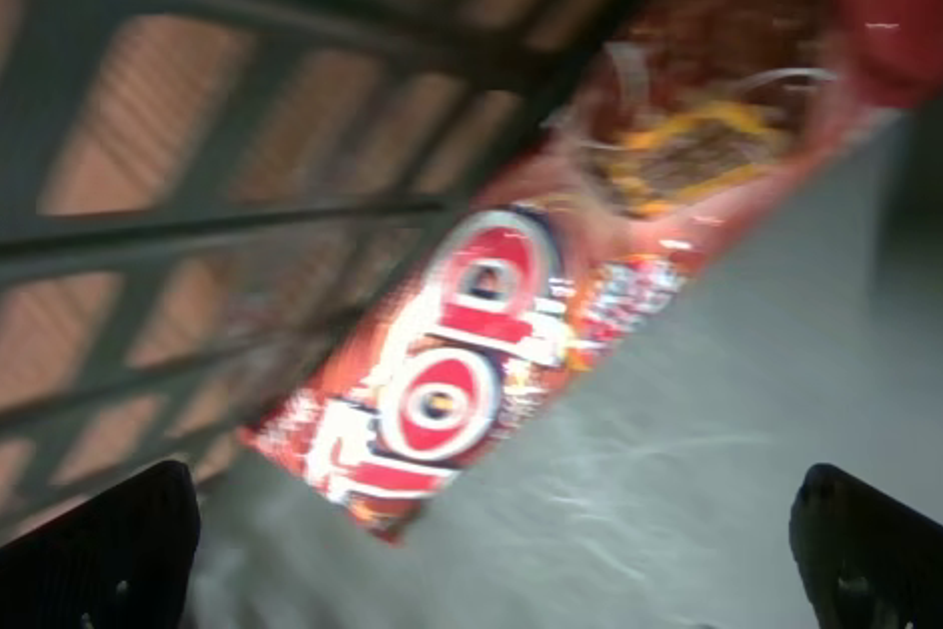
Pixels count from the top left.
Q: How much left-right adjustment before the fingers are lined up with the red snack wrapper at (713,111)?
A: My estimate is 4.1cm to the right.
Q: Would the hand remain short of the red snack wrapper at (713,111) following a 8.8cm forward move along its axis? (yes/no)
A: no
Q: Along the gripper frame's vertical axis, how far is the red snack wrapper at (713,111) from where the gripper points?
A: Approximately 4.6cm up.
